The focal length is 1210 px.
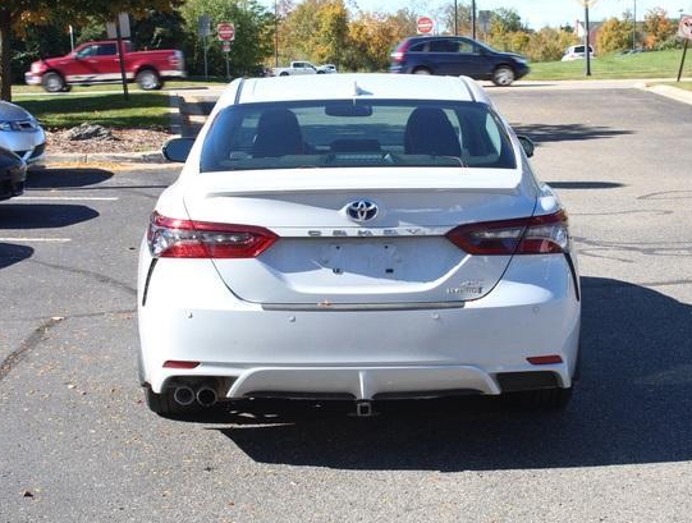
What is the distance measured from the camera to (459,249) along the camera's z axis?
4.89 m

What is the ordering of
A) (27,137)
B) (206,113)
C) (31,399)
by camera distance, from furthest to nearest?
(206,113) > (27,137) > (31,399)

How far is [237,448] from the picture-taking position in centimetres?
541

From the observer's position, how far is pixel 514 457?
206 inches

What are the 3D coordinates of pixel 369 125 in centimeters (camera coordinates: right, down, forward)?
(12, -72, 646)

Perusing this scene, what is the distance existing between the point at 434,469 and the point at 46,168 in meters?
13.0

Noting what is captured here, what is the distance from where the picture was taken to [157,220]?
5.15 meters

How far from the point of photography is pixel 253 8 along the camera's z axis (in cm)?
6620

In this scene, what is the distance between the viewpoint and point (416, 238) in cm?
489

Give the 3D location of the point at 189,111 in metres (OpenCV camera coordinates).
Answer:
(-3.63, -3.48, 28.15)

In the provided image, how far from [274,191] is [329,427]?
1339 millimetres

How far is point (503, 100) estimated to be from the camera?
108 feet

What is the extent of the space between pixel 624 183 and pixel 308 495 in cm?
1133

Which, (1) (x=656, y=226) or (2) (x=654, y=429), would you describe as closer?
(2) (x=654, y=429)

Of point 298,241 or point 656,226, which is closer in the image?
point 298,241

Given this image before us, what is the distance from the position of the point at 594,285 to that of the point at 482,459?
3.91 m

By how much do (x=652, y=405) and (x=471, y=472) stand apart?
130 centimetres

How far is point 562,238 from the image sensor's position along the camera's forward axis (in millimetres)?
5107

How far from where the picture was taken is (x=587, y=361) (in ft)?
22.2

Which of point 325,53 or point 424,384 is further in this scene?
point 325,53

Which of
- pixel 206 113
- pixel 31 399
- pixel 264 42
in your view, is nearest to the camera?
pixel 31 399

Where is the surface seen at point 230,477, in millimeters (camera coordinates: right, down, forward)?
(-481, 903, 5027)

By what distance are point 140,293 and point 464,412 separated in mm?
1703
